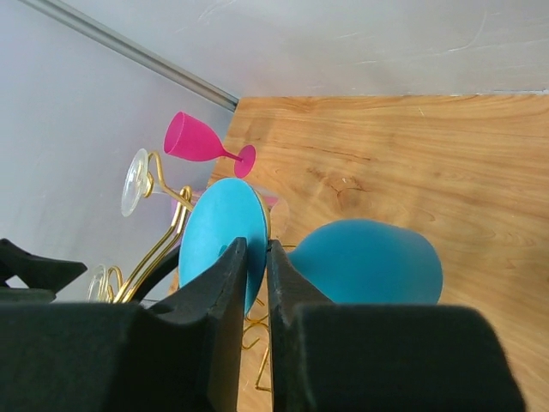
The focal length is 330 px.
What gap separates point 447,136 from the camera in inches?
15.17

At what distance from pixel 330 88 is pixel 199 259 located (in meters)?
0.436

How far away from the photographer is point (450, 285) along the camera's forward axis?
0.340 meters

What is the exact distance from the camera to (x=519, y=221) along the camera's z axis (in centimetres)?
30.9

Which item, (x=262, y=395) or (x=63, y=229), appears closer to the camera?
(x=262, y=395)

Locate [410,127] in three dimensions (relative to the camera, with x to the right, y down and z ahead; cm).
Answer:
(17.8, -9.8, 42.6)

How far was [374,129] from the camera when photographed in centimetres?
47.2

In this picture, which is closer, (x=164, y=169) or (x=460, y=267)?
(x=460, y=267)

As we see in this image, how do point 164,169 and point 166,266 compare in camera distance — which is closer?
point 166,266

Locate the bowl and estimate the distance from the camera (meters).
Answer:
(369, 262), 0.186 meters

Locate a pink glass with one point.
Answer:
(202, 142)

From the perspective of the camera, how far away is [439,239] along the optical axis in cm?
36.2

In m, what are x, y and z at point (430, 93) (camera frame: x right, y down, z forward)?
(0.198, -0.138, 0.415)

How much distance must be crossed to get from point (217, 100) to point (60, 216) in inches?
17.59

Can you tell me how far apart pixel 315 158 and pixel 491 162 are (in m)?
0.264

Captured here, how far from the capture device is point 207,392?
0.066 metres

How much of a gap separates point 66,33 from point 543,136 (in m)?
0.784

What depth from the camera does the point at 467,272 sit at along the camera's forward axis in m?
0.331

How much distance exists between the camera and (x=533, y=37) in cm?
25.8
